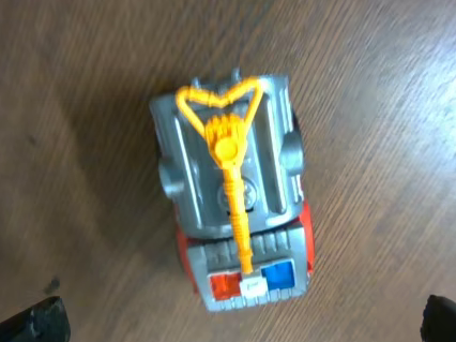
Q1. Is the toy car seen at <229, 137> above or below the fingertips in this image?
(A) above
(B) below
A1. A

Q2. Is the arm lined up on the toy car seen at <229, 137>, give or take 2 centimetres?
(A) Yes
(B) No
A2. B

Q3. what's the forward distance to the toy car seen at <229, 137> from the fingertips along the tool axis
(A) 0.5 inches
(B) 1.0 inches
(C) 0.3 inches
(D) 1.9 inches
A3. B

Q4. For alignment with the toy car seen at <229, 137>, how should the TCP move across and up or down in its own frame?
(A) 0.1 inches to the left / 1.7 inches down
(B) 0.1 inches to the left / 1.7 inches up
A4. B

